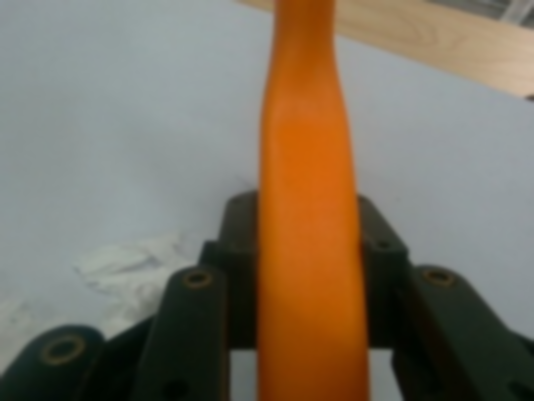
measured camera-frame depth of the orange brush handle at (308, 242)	8.0 cm
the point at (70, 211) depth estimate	18.6 cm
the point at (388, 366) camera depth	13.6 cm
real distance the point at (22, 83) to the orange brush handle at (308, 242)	25.1 cm
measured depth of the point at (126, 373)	6.2 cm
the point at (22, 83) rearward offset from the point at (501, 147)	4.8 cm
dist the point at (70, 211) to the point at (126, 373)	14.8 cm
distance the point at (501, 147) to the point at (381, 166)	6.5 cm
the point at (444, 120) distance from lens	20.3 cm
